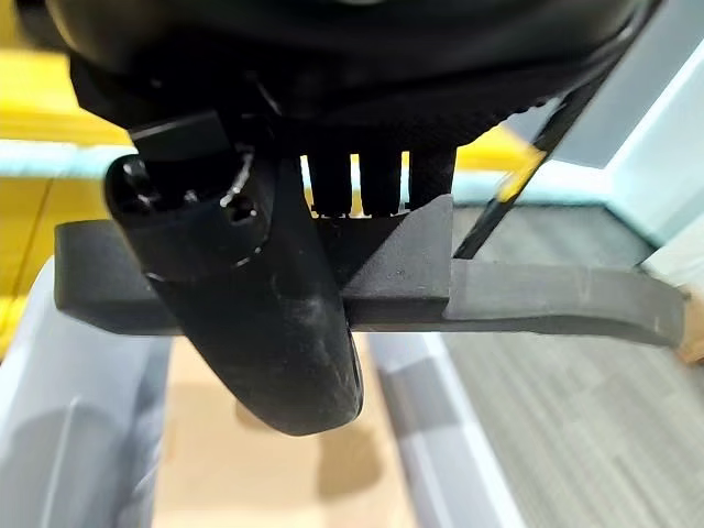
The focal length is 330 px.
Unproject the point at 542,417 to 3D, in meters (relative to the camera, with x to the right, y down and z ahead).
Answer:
(0.541, 0.405, 0.940)

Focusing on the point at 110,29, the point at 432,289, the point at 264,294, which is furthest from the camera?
the point at 432,289

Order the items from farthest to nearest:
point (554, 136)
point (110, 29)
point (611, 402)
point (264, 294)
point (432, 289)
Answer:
1. point (611, 402)
2. point (554, 136)
3. point (432, 289)
4. point (264, 294)
5. point (110, 29)

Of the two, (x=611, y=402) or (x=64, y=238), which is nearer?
(x=64, y=238)

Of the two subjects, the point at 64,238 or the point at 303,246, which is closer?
the point at 303,246

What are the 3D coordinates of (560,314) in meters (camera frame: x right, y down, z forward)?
(0.056, 0.011, 0.090)

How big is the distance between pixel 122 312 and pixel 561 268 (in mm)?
124

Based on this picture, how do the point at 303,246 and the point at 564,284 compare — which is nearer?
the point at 303,246

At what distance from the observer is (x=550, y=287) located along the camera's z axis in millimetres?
92

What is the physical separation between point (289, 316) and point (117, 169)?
3.9cm

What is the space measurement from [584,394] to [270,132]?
128.9cm

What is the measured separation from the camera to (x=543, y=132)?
0.56 metres

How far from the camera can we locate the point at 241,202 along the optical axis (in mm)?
54

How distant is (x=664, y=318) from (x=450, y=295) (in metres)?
0.06

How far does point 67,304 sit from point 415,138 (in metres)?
0.10

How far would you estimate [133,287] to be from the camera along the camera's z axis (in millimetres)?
91

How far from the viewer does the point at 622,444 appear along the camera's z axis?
37.00 inches

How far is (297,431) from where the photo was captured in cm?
9.9

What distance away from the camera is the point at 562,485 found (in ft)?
2.67

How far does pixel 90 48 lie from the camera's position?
0.140 ft

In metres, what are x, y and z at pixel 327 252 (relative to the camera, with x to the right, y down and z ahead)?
(-0.006, -0.006, 0.089)

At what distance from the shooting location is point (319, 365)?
0.08m
